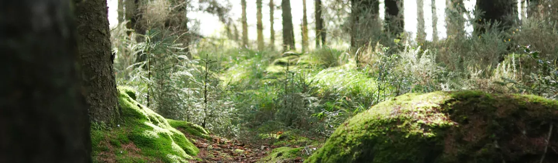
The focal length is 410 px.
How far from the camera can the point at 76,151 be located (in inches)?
52.1

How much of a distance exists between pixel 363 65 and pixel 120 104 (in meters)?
6.34

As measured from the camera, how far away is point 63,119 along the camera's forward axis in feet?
4.16

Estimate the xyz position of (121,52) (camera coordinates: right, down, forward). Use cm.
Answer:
(-354, -64, 922)

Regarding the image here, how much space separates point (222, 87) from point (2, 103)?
529 cm

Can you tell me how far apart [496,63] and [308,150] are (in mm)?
5485

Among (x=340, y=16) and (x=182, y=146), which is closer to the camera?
(x=182, y=146)

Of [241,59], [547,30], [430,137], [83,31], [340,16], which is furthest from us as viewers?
[340,16]

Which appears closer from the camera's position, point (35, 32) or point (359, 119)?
point (35, 32)

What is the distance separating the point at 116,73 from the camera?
24.8ft

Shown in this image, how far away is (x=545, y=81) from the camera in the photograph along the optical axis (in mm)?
3941

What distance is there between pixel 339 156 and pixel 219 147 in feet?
7.72

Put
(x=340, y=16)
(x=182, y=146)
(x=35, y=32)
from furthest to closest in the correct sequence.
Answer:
1. (x=340, y=16)
2. (x=182, y=146)
3. (x=35, y=32)

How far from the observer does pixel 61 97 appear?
126 centimetres

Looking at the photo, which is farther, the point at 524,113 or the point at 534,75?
the point at 534,75

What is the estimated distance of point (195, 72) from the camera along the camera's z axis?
7289 mm

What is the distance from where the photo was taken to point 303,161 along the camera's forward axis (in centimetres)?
339

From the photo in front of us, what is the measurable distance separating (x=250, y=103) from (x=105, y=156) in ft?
13.1

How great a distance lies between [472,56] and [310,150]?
16.2 feet

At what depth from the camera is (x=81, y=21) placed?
311 centimetres

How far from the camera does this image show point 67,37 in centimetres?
129

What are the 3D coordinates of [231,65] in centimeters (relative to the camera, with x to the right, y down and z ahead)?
(-132, -45, 1155)

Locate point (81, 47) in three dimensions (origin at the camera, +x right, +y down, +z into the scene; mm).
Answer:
(-1488, -258, 3094)
